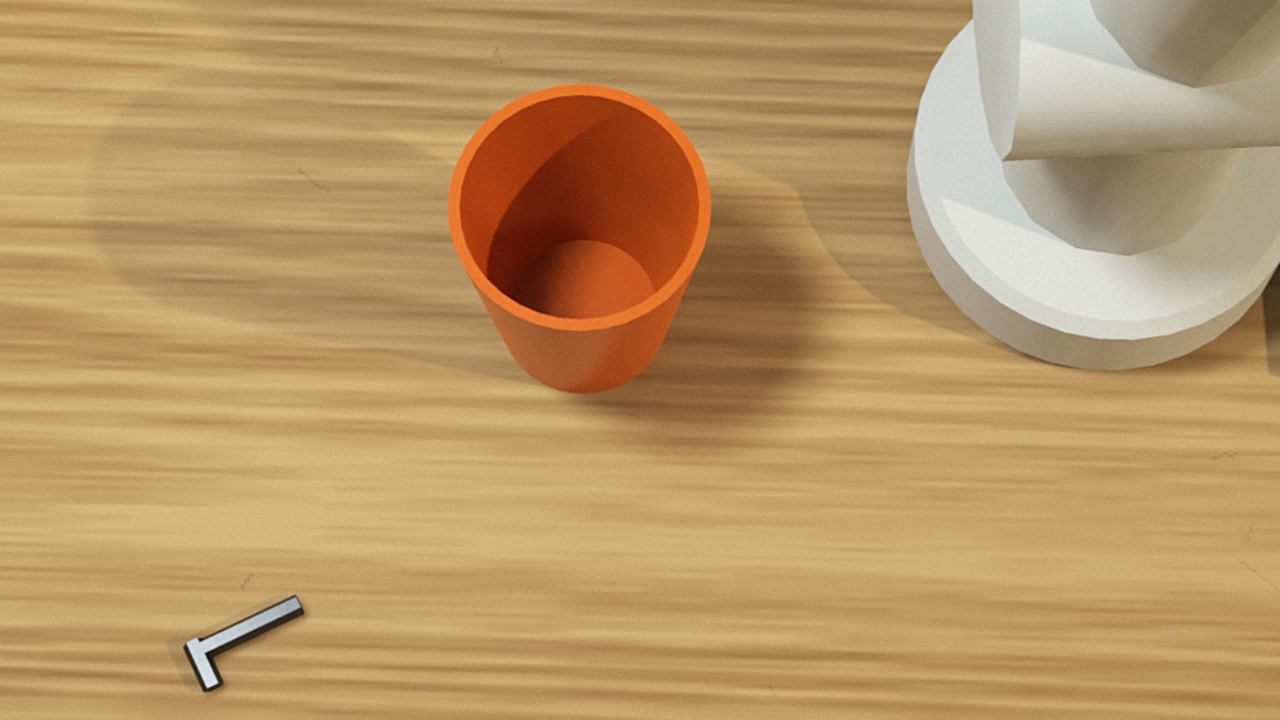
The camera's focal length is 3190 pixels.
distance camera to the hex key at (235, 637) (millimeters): 864
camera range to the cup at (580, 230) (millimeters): 896
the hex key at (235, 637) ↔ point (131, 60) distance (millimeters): 176
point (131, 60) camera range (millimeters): 923
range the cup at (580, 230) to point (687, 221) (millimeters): 65
